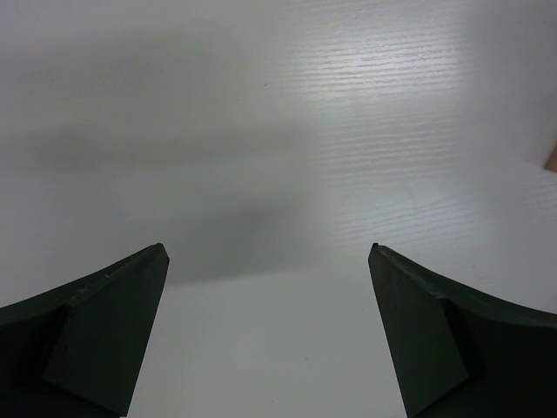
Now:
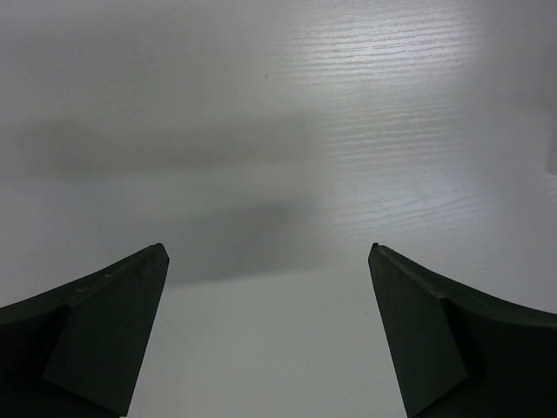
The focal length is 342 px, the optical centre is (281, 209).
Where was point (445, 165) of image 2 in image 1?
[431, 167]
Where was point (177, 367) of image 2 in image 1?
[179, 362]
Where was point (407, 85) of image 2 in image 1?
[394, 93]
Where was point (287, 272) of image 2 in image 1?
[285, 268]
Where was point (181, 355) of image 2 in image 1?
[184, 351]
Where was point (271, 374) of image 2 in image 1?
[271, 371]
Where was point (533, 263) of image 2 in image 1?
[517, 260]
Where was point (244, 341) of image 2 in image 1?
[245, 337]
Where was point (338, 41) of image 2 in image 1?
[330, 54]
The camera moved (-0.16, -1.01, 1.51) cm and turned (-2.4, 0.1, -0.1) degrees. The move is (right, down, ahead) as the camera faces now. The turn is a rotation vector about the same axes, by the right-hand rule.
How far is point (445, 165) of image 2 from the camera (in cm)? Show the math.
Same point in image 1: (431, 167)
Lens distortion: small
With the camera's turn undone = (431, 167) rotated by (2.4, -0.1, 0.1) degrees = (431, 153)
Disparity in x = 431 - 445 = -14 px
Pixels from centre = 431 - 281 = 150 px
Depth = (focal length * move right - pixels from centre * move ahead) / disparity = (342 * (-0.16) - 150 * 1.51) / (-14) = (-54.72 - 226.5) / (-14) = -281.22 / (-14) = 20.1 cm
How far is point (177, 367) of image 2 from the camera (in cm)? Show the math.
Same point in image 1: (179, 362)
Lens distortion: small
With the camera's turn undone = (179, 362) rotated by (2.4, -0.1, 0.1) degrees = (180, 345)
Disparity in y = 345 - 367 = -22 px
Pixels from centre = 345 - 209 = 136 px
Depth = (focal length * move down - pixels from centre * move ahead) / disparity = (342 * (-1.01) - 136 * 1.51) / (-22) = (-345.42 - 205.36) / (-22) = -550.78 / (-22) = 25.0 cm
